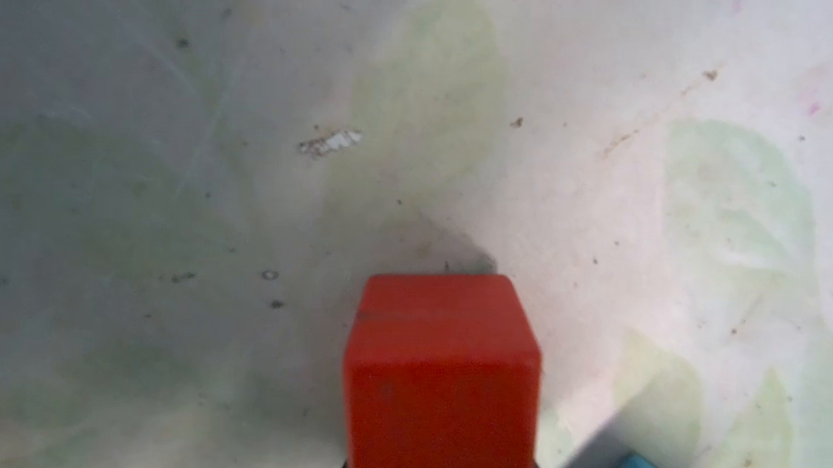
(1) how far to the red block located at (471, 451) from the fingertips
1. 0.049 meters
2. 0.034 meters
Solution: 2.
